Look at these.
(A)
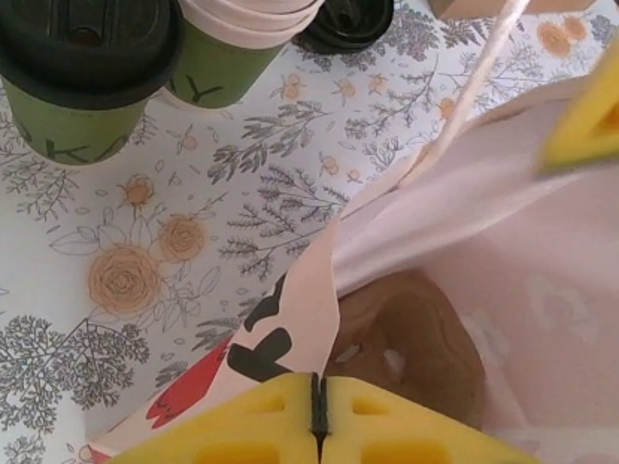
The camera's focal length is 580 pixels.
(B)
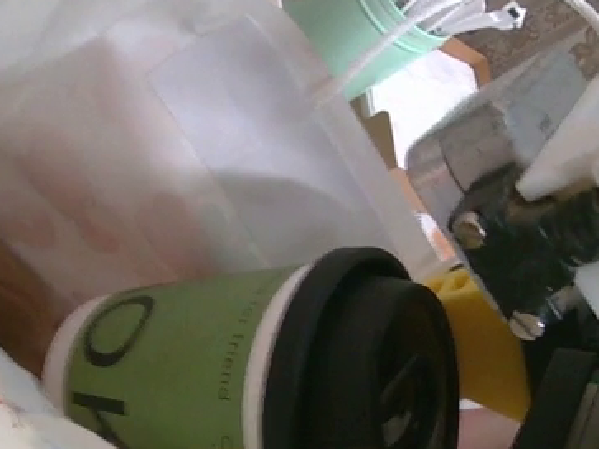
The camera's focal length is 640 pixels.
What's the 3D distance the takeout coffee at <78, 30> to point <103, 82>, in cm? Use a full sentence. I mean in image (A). The actual distance between the takeout coffee at <78, 30> and point <103, 82> is close to 2.4 centimetres.
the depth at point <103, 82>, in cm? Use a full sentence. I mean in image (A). The distance between the camera and point <103, 82> comes out to 24.4 centimetres.
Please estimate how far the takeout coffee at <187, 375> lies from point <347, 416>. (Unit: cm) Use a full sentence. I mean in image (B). The straight-line distance between the takeout coffee at <187, 375> and point <347, 416> is 4.5 centimetres.
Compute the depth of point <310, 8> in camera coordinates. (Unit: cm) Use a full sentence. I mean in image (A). Relative to the camera, point <310, 8> sits at a depth of 28.4 centimetres.
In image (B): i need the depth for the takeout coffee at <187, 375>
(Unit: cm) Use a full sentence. Looking through the camera, the takeout coffee at <187, 375> is about 16.6 centimetres away.
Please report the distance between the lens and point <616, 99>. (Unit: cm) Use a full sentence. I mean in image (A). Relative to the camera, point <616, 99> sits at a depth of 9.0 centimetres.
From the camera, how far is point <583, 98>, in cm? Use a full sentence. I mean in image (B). The camera sees point <583, 98> at a depth of 11.5 centimetres.
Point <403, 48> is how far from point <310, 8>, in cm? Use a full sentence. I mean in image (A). The distance from point <310, 8> to point <403, 48> is 21.1 centimetres.
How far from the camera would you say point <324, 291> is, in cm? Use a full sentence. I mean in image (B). The depth of point <324, 291> is 16.5 centimetres.
